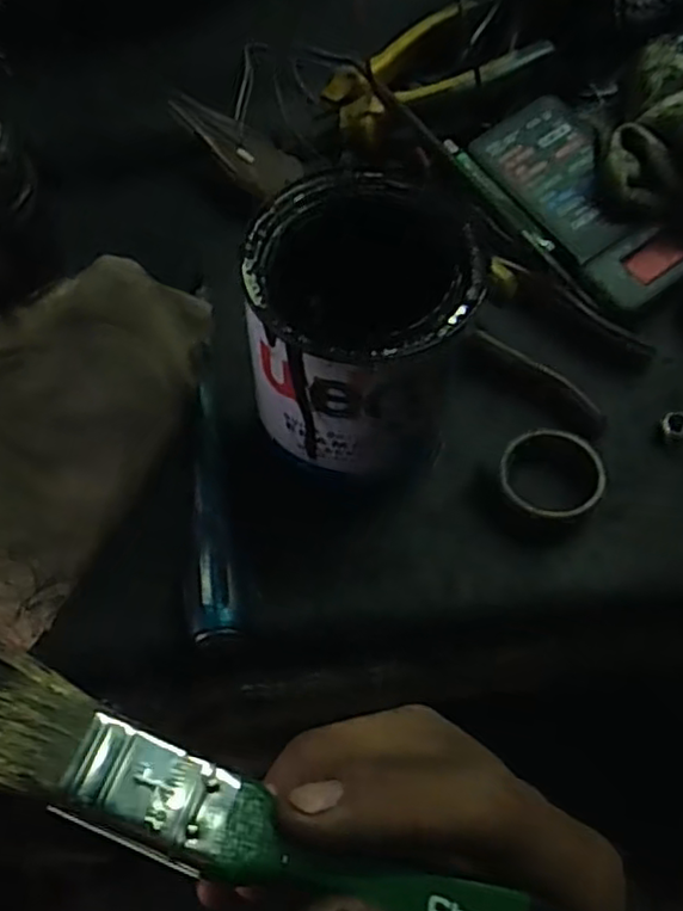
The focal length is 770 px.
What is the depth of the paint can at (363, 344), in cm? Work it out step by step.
Edges: (361, 169), (361, 482)
Physical span ~ 11.8 cm
Span in the image = 482 - 169 = 313 px
Depth = focal length * physical span / span in the image = 770 * 11.8 / 313 = 29.0 cm
